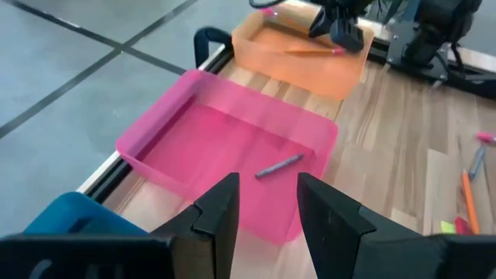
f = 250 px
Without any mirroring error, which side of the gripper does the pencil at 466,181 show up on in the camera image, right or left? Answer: right
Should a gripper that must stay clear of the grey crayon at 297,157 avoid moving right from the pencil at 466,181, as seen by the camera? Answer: no
